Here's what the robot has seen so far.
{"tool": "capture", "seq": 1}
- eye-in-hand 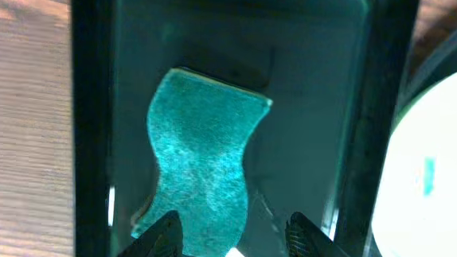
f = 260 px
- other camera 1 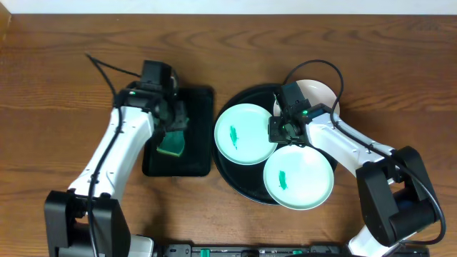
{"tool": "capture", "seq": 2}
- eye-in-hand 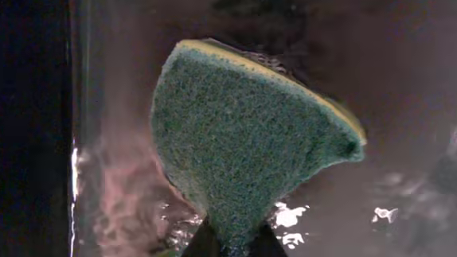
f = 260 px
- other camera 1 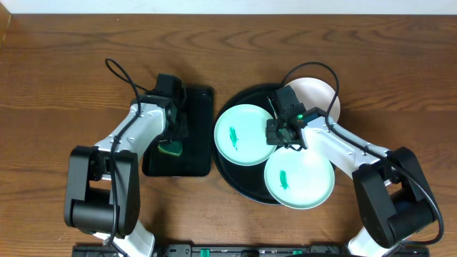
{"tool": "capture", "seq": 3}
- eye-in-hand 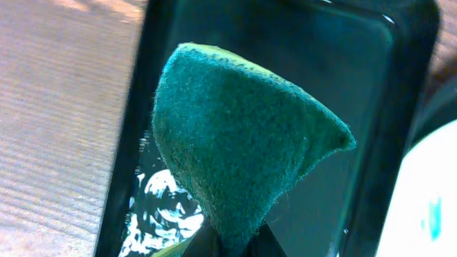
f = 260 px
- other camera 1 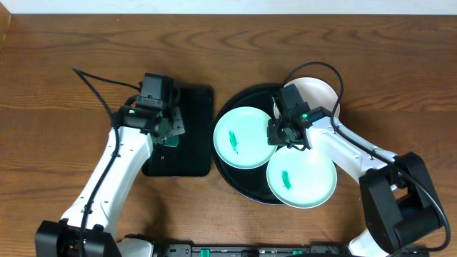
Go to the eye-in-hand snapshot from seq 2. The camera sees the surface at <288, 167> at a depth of 7.8 cm.
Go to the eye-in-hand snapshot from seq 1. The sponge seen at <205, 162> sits 16.6 cm from the camera.
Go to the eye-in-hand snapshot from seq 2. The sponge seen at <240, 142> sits 7.6 cm from the camera.
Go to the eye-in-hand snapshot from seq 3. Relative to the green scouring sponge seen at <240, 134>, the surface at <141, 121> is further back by 12.0 cm.
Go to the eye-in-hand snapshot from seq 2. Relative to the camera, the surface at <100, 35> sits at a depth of 9.0 cm.
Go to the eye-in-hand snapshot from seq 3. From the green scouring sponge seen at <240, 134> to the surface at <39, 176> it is 20.9 cm.
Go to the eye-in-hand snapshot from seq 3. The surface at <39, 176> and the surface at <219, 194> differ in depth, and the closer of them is the surface at <219, 194>.
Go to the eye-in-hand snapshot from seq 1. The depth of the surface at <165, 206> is 17.3 cm.
